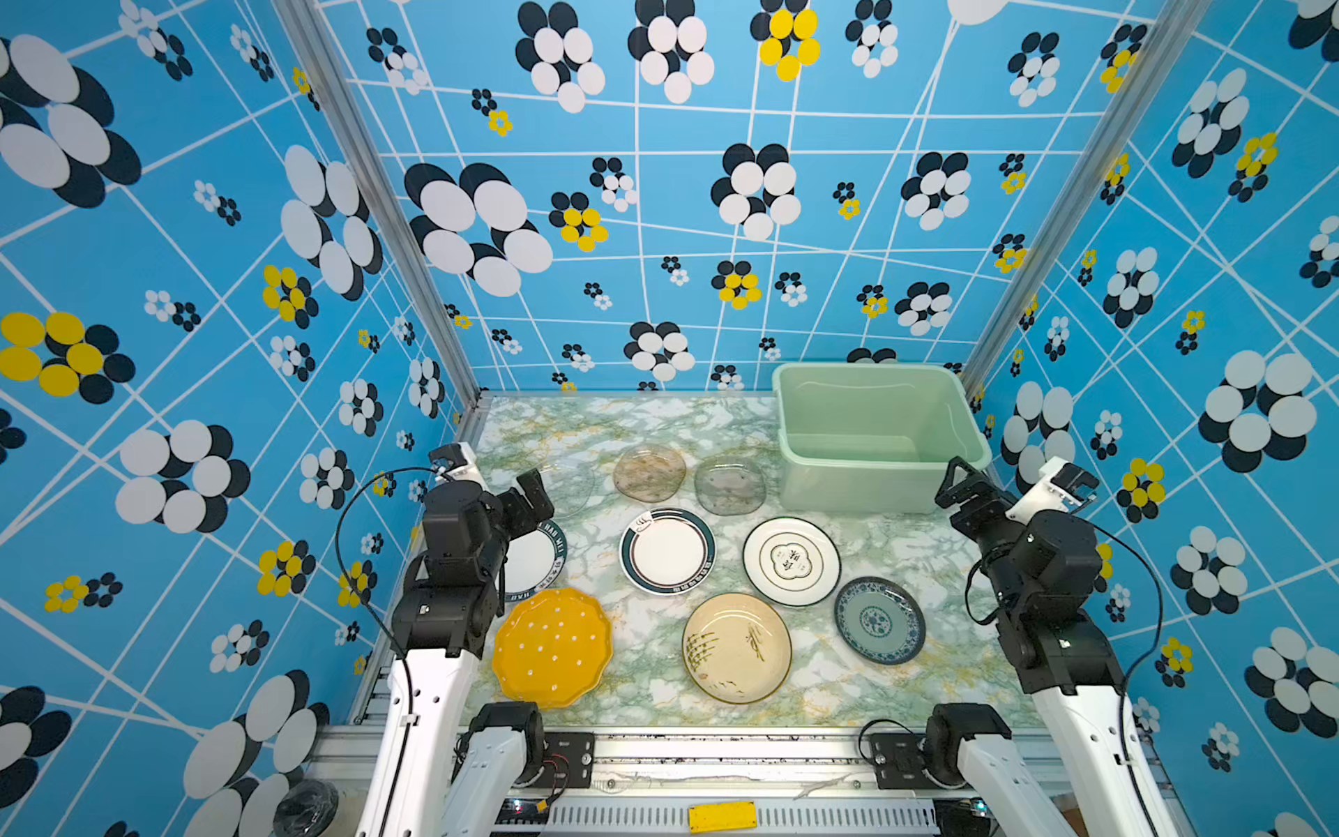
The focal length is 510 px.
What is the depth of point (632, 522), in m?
0.992
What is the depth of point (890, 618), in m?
0.883
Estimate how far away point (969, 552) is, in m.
0.964
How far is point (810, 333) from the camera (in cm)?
114.0
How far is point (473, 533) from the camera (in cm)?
53.4
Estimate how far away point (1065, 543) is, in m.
0.496
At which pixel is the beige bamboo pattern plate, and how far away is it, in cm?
(737, 647), 85.5 cm
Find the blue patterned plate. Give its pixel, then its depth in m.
(877, 617), 0.884 m
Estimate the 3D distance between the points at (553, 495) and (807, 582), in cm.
52.7
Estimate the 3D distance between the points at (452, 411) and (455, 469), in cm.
66.8
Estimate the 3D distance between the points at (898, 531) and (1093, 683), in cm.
53.0
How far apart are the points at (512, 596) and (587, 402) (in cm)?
48.7
